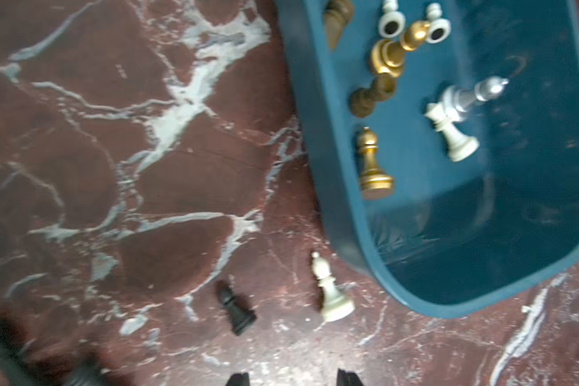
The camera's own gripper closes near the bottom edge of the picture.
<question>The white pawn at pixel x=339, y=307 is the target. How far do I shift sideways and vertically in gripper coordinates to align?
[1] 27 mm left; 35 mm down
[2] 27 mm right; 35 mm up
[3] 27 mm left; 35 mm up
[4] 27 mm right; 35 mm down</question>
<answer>4</answer>
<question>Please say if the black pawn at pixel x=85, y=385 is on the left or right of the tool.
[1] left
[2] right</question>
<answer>1</answer>
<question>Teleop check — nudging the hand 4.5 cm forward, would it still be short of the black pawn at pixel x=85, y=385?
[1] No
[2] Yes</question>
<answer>1</answer>
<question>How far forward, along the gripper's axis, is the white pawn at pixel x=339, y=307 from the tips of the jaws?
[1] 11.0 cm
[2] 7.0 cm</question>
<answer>2</answer>
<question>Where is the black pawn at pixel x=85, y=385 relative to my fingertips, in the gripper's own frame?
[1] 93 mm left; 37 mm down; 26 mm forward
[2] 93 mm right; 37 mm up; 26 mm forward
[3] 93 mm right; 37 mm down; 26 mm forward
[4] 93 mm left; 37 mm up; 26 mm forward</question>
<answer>1</answer>
